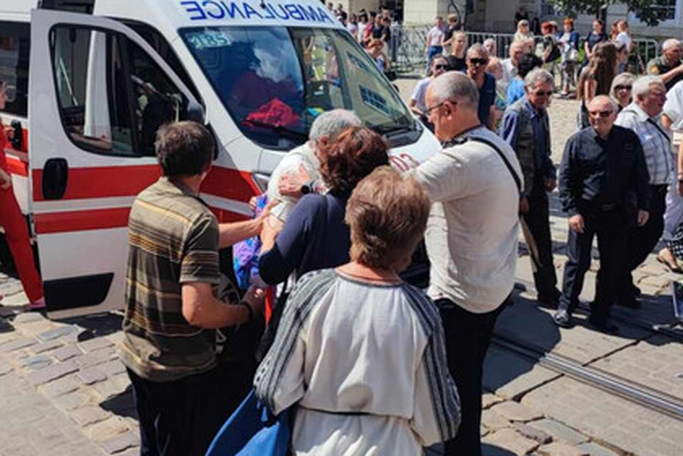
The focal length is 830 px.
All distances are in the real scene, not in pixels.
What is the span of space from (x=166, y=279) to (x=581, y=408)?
313cm

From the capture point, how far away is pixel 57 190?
17.6ft

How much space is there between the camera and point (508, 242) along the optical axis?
3.96 metres

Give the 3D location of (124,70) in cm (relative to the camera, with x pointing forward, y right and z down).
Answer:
(588, -158, -114)

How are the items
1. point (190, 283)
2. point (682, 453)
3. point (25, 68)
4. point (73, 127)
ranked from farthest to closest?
point (25, 68) → point (73, 127) → point (682, 453) → point (190, 283)

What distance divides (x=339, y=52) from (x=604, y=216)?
2.45m

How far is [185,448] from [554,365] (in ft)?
10.8

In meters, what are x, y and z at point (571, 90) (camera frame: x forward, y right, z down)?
(20.87, 5.72, -3.45)

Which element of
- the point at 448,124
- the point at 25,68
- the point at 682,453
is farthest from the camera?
the point at 25,68

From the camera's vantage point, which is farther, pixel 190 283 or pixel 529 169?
pixel 529 169

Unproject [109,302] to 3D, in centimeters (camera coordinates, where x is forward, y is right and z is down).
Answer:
(561, -158, 51)

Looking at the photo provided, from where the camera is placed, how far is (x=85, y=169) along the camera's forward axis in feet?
18.2

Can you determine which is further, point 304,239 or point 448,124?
point 448,124

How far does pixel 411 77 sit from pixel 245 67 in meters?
19.5

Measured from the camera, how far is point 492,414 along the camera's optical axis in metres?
5.22

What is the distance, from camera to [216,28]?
235 inches

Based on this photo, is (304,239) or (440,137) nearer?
(304,239)

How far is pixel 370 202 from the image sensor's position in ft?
8.44

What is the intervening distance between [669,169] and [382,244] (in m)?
5.27

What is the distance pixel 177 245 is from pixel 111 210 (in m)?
2.59

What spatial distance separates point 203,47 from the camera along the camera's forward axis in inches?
229

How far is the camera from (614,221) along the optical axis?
260 inches

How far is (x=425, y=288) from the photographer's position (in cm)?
508
